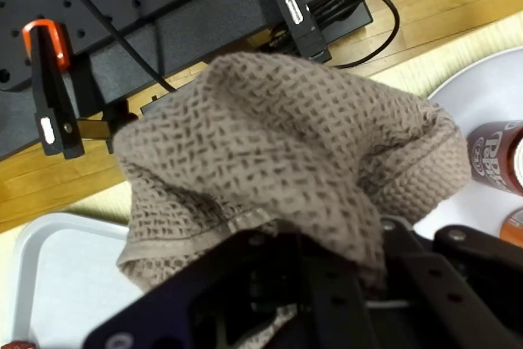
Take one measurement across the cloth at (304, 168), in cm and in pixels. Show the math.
Real size ≈ 12.9 cm
Opposite edges: (124, 173), (470, 164)
Apparent size = sqrt((470 - 124)^2 + (173 - 164)^2) = 346 px
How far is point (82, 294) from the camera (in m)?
0.442
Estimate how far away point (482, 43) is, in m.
0.368
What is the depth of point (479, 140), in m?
0.339
